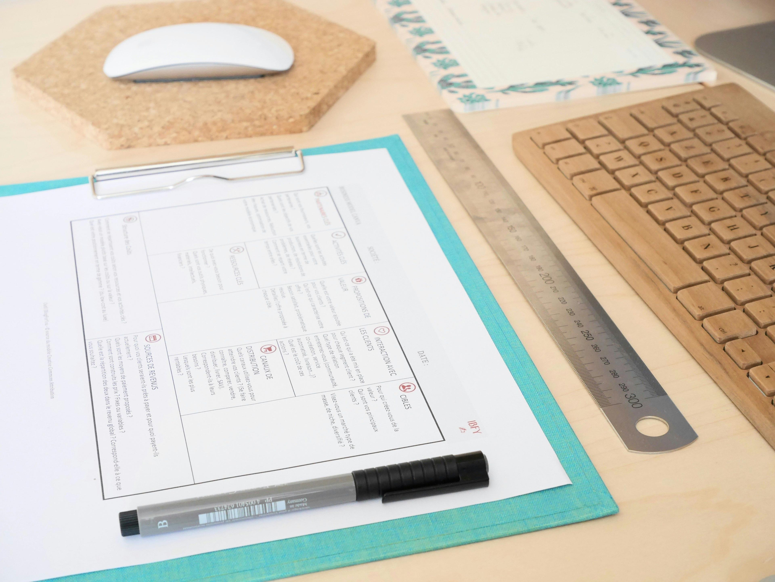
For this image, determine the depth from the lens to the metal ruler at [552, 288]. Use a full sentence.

The range from the camera to the metal ruler at [552, 288] is 46.8 cm.

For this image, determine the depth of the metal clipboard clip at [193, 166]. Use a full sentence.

The range from the camera to the metal clipboard clip at [193, 166] is 52.1 cm.

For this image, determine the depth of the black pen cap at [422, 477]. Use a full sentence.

The range from the camera to the black pen cap at [422, 477] is 38.4 cm.

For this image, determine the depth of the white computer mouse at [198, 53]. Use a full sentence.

The range from the camera to the white computer mouse at [198, 53] is 54.9 cm.

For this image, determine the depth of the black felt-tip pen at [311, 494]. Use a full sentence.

The range from the camera to the black felt-tip pen at [311, 494] is 37.8 cm.

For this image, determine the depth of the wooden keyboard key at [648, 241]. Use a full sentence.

The range from the camera to the wooden keyboard key at [648, 241] is 47.7 cm.

